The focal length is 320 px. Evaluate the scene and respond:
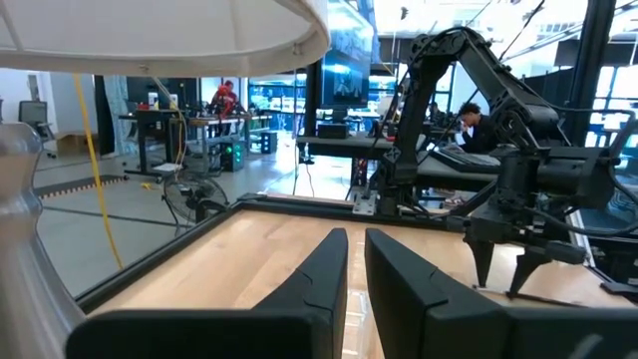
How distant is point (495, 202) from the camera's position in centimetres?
46.9

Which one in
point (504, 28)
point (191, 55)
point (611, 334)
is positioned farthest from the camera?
point (504, 28)

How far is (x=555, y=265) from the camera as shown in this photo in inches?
23.30

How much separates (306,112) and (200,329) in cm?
122.5

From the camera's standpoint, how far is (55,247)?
7.802 ft

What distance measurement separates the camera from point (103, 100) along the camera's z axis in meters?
4.973

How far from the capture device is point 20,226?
0.124m

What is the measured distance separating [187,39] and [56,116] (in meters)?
6.735

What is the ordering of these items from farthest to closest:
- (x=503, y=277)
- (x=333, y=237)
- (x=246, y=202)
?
(x=246, y=202), (x=503, y=277), (x=333, y=237)

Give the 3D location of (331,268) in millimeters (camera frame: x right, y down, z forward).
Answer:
(2, 20, 74)

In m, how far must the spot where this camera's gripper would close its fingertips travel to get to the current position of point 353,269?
0.457

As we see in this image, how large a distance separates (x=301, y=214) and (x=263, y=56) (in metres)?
0.644

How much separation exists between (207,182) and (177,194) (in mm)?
255

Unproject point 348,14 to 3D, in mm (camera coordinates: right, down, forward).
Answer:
(108, -678, 1292)

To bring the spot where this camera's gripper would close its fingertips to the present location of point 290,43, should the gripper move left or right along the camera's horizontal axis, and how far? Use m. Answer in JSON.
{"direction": "left", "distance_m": 0.025}

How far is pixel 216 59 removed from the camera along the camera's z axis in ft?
0.621

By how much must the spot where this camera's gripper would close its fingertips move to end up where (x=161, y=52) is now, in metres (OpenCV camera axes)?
(-0.111, -0.102, 0.094)

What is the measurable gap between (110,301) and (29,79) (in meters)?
6.785

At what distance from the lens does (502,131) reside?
0.463 m

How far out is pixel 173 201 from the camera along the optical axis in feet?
8.601

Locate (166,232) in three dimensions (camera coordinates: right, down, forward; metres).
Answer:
(-1.308, 0.419, 2.726)

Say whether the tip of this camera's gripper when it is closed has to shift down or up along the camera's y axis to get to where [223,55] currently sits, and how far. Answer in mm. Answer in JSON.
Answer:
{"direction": "up", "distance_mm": 91}

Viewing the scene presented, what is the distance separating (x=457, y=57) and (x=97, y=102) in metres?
5.897

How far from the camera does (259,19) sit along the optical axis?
0.557 ft

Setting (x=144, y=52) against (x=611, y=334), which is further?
(x=144, y=52)

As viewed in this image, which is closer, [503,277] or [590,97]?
[503,277]
